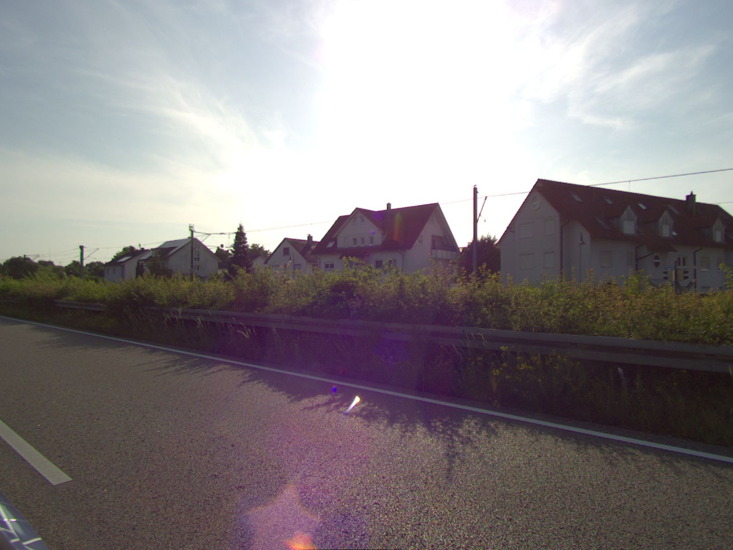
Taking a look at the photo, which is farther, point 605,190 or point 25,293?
point 605,190

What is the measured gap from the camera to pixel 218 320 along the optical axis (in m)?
10.5

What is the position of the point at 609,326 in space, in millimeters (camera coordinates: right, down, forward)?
(2998, 614, 5701)

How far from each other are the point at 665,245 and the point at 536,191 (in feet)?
38.9

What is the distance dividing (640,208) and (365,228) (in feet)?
92.1

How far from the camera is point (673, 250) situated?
39.7m

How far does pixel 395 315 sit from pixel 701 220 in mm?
51399

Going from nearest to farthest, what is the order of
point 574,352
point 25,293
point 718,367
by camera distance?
point 718,367, point 574,352, point 25,293

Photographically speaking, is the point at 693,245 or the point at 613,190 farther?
the point at 613,190

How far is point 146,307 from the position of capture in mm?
12869

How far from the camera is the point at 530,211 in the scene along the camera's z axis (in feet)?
136

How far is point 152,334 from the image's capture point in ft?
38.9

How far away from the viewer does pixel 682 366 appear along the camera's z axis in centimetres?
501

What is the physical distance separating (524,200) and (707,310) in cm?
3917

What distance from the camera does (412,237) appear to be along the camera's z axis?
50323 mm

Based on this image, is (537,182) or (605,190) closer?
(537,182)

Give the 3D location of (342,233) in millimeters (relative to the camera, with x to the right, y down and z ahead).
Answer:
(-2942, -5016, 56111)

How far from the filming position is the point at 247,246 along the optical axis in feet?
221

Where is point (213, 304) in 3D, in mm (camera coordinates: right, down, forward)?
(-3792, 716, 11264)

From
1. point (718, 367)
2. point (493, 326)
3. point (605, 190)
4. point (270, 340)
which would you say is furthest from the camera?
point (605, 190)

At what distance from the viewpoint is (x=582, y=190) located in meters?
43.2

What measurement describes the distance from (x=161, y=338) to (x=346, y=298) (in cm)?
581

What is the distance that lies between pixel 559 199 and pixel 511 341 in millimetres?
37543
